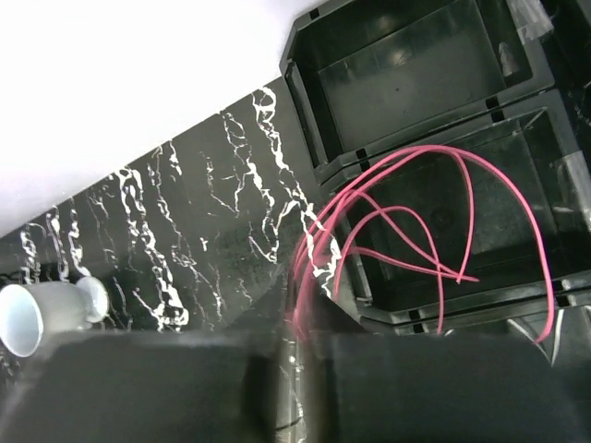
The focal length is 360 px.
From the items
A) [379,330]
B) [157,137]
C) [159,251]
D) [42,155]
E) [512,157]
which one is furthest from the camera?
[159,251]

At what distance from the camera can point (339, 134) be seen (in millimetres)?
345

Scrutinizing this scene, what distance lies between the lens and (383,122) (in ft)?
1.077

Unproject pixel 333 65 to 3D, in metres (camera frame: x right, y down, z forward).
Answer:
(0.033, -0.151, 0.339)

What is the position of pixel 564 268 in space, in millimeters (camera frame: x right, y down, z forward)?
(174, 28, 235)

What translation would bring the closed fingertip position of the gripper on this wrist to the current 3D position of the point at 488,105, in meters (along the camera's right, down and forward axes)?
(0.122, -0.095, 0.078)

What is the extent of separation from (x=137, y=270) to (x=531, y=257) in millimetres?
435

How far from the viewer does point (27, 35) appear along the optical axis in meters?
0.213

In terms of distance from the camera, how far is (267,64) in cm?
33.7

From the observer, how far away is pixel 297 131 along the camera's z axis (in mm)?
365

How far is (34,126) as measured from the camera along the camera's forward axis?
308 millimetres

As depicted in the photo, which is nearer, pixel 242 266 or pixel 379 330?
pixel 379 330

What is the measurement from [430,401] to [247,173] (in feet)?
1.225

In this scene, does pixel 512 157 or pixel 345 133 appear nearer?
pixel 512 157

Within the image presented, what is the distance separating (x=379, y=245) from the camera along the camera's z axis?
33.6cm

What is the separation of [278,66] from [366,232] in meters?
0.181

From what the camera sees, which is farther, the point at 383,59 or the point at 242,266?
the point at 242,266

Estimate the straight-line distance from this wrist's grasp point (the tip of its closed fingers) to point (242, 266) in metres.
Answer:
0.261

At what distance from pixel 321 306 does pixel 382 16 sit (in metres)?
0.273

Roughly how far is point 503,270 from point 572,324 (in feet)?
0.212

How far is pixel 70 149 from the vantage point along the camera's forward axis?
0.369 m

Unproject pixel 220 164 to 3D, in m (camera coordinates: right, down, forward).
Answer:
(-0.088, -0.068, 0.404)

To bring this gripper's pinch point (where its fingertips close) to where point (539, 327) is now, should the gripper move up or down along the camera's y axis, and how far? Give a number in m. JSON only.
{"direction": "down", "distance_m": 0.063}

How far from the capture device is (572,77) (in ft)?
0.862

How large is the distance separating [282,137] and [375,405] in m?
0.347

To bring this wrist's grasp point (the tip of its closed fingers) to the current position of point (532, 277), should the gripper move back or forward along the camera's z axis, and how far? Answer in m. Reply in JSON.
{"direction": "forward", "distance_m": 0.089}

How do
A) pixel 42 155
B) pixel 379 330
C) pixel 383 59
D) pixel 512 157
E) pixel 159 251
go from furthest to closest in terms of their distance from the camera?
1. pixel 159 251
2. pixel 42 155
3. pixel 383 59
4. pixel 512 157
5. pixel 379 330
